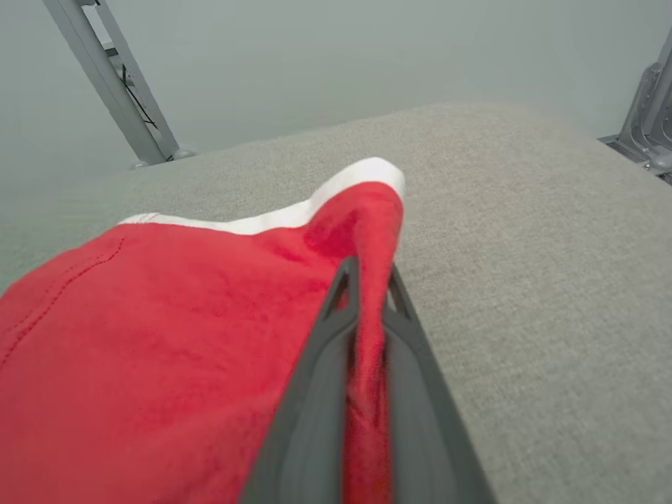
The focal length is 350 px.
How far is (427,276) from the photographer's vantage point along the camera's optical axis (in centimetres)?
16.9

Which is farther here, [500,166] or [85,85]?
[85,85]

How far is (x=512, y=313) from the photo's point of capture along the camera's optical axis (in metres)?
0.147

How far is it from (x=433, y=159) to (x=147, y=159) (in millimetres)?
550

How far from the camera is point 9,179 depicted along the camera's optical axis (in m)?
0.591

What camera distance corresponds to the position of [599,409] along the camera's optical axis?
11.4cm

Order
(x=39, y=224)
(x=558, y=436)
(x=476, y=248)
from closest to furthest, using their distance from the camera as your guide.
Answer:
(x=558, y=436), (x=476, y=248), (x=39, y=224)

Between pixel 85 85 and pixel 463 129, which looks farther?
pixel 85 85

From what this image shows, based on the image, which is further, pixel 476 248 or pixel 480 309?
pixel 476 248

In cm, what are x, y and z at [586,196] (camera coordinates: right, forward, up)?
(15.7, 19.8, 3.5)

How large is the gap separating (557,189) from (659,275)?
0.079 m

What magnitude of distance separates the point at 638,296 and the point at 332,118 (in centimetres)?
55.9

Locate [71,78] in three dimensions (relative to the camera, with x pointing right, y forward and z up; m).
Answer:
(-0.387, 0.520, 0.255)

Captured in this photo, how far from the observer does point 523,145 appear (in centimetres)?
25.3

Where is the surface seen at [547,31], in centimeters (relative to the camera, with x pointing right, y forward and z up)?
(37.4, 55.9, 39.5)

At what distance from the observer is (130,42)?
1.661ft

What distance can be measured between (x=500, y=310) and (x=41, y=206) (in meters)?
0.361

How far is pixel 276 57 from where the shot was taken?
1.778 ft

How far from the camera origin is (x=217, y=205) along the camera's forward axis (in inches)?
9.70

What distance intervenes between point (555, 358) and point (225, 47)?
58.9 centimetres

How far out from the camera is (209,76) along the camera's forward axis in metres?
0.548

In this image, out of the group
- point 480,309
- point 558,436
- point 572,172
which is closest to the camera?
point 558,436
